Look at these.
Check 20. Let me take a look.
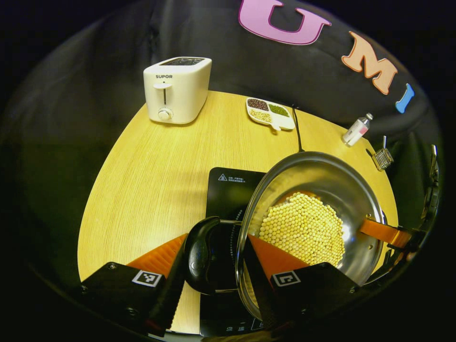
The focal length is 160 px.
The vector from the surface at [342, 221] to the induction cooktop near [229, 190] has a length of 0.22 m.
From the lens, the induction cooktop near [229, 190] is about 0.21 m away.
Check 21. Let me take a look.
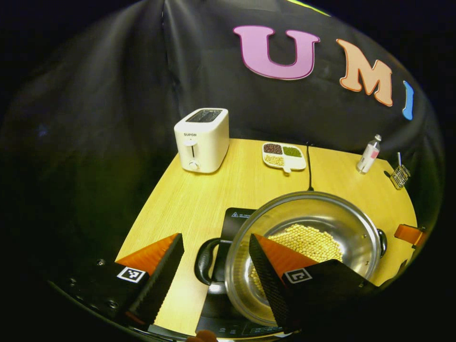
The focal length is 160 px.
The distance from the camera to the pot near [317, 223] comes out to 0.23 m.
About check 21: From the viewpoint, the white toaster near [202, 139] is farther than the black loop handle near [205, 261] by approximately 0.21 m.
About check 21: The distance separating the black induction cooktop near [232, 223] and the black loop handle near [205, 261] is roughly 0.12 m.
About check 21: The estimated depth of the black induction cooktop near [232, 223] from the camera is 0.28 m.
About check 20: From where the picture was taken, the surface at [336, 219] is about 0.20 m away.
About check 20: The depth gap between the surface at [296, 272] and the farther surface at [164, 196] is 0.17 m.
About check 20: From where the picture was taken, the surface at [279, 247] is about 0.17 m away.
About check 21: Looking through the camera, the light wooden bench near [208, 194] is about 0.39 m away.
